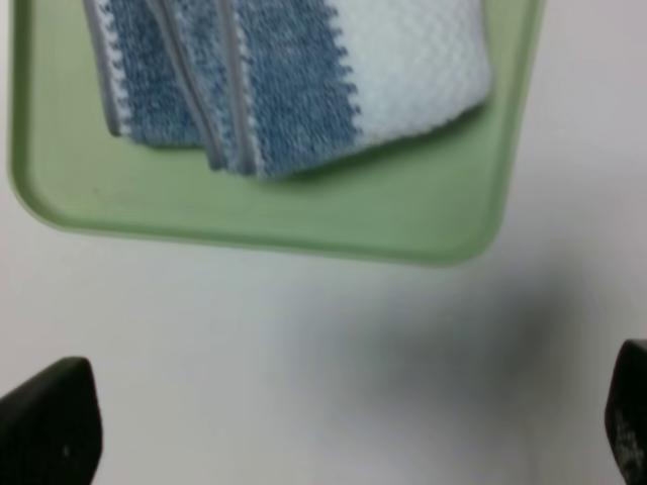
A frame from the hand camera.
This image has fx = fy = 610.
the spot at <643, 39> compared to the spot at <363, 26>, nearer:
The spot at <363, 26>.
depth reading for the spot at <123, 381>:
13.8 inches.
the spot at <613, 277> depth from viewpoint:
14.4 inches.
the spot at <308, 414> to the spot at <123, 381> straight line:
4.3 inches.
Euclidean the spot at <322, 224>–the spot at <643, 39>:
8.0 inches.
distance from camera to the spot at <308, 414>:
14.4 inches.
